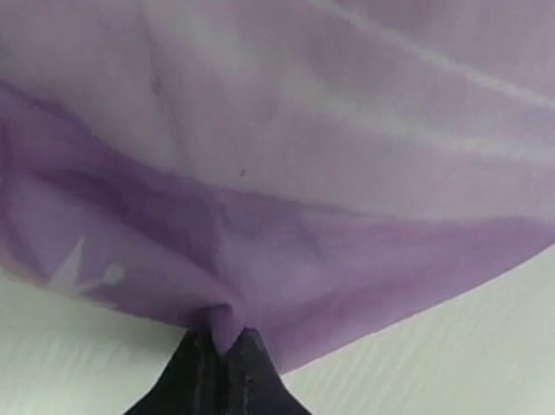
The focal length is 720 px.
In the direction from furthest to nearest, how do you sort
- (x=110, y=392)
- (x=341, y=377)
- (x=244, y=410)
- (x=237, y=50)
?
(x=341, y=377)
(x=110, y=392)
(x=237, y=50)
(x=244, y=410)

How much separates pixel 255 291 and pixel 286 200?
19mm

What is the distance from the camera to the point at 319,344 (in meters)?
0.15

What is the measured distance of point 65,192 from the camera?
0.12 metres

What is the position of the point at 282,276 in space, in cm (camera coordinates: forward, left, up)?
(14.0, -0.1, -1.4)

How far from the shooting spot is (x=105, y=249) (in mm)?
122

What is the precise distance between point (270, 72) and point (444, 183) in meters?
0.05

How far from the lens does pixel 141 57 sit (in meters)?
0.11

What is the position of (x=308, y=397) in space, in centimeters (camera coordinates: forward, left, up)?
(16.5, -0.7, -4.4)

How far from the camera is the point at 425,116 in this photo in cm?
13.9

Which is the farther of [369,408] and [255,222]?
[369,408]

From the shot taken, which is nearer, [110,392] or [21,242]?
[21,242]

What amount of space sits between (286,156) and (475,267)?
0.190ft

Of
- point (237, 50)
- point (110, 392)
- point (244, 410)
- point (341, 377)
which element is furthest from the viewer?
point (341, 377)

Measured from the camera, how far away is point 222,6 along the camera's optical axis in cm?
11.4

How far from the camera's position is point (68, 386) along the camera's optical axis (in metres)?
0.13

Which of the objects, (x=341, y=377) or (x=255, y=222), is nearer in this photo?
(x=255, y=222)

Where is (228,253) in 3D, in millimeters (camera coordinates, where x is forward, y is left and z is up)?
(133, 9, -9)

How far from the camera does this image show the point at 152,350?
139 mm

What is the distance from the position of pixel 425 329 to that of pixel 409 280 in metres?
0.02

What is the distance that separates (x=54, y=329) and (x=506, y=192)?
97 mm

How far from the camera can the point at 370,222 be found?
0.470 ft

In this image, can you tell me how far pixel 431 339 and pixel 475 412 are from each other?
0.04 m
